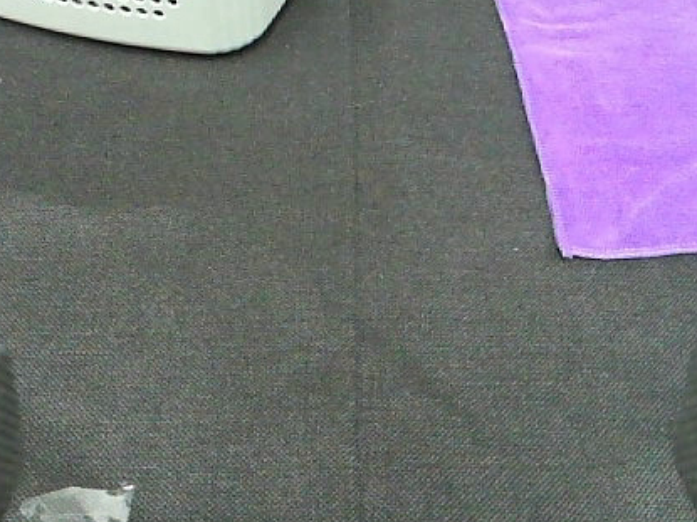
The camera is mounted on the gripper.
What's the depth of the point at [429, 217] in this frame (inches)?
Its depth is about 18.0 inches.
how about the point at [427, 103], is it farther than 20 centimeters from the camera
yes
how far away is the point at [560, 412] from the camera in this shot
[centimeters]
Estimated at 39.6 centimeters.
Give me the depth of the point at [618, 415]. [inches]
Around 15.6 inches.
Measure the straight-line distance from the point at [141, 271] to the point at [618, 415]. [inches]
It's about 9.7 inches.
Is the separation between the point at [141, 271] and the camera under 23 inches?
yes
